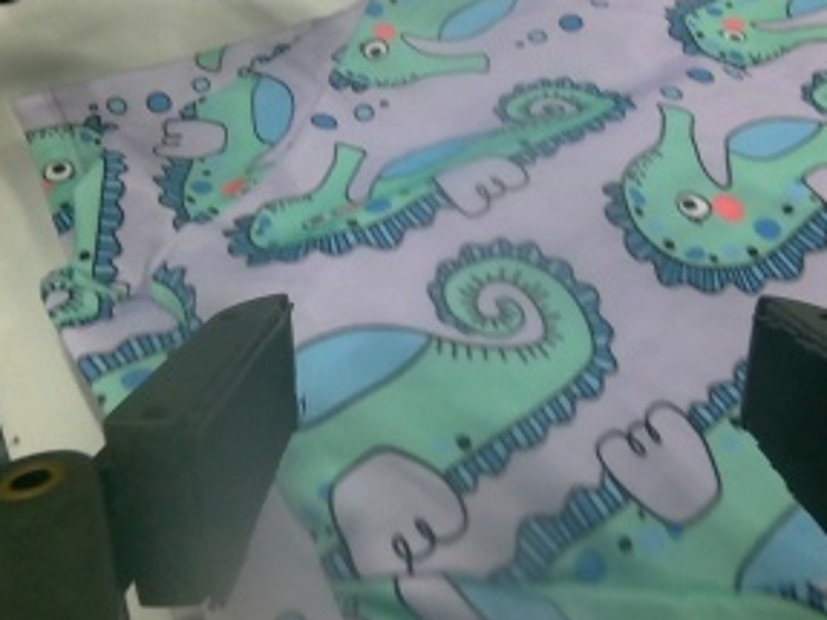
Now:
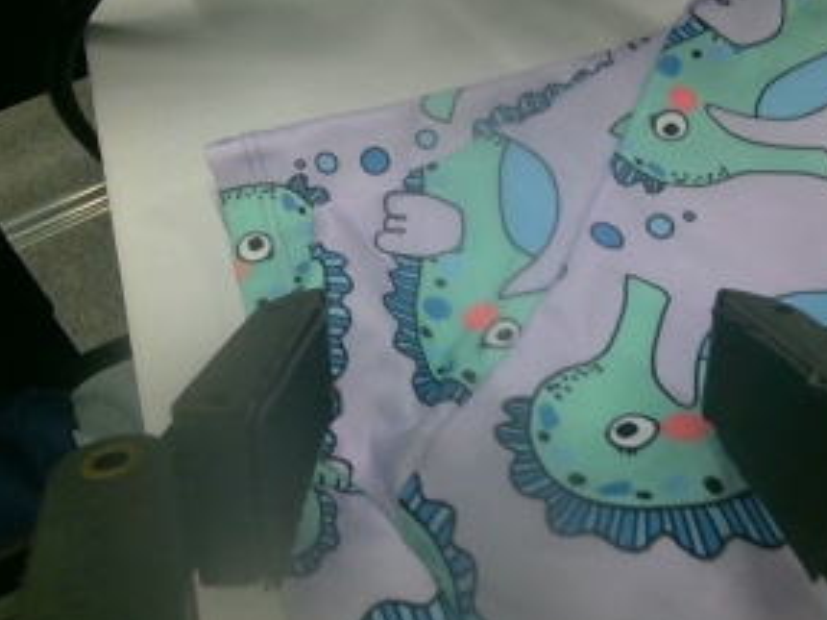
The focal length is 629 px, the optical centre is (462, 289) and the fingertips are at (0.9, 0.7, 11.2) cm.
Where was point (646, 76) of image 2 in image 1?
[358, 19]
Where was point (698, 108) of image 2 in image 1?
[396, 36]
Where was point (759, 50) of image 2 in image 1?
out of view
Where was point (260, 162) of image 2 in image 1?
[60, 108]
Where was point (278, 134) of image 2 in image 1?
[74, 87]
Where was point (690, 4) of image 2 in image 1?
out of view
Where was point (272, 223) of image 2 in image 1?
[72, 152]
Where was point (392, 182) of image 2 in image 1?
[170, 114]
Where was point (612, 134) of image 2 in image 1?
[333, 59]
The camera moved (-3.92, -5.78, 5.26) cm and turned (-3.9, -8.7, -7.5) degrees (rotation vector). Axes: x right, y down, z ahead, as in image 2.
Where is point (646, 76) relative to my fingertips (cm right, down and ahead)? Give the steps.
Same point in image 1: (358, 19)
Lens distortion: small
With the camera's turn undone = (358, 19) rotated by (3.9, 8.7, 7.5) degrees = (492, -36)
Parallax in x = 492 − 646 = -154 px
Pixels from centre = 492 − 462 = 30 px
Depth = (focal length × move right − pixels from centre × move ahead) / parallax = (629 × (-3.92) − 30 × 5.26) / (-154) = (-2465.68 − 157.8) / (-154) = -2623.48 / (-154) = 17.0 cm
Right of the camera = (x − centre x) × depth / focal length = (646 − 462) × 17.0 / 629 = 5.0 cm
Down from the camera = (y − centre y) × depth / focal length = (76 − 289) × 17.0 / 629 = -5.8 cm
From the fingertips = (right, down, depth) − fingertips = (5.0, -5.8, 17.0) − (0.9, 0.7, 11.2) = (4.1, -6.5, 5.8) cm
Between the fingers? no
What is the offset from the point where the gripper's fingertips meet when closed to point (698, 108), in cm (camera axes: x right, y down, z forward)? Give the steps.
Same point in image 1: (396, 36)
Lens distortion: small
With the camera's turn undone = (396, 36) rotated by (3.9, 8.7, 7.5) degrees = (528, -15)
Parallax in x = 528 − 698 = -170 px
Pixels from centre = 528 − 462 = 66 px
Depth = (focal length × move right − pixels from centre × move ahead) / parallax = (629 × (-3.92) − 66 × 5.26) / (-170) = (-2465.68 − 347.16) / (-170) = -2812.84 / (-170) = 16.5 cm
Right of the camera = (x − centre x) × depth / focal length = (698 − 462) × 16.5 / 629 = 6.2 cm
Down from the camera = (y − centre y) × depth / focal length = (108 − 289) × 16.5 / 629 = -4.7 cm
From the fingertips = (right, down, depth) − fingertips = (6.2, -4.7, 16.5) − (0.9, 0.7, 11.2) = (5.3, -5.4, 5.3) cm
Between the fingers? no
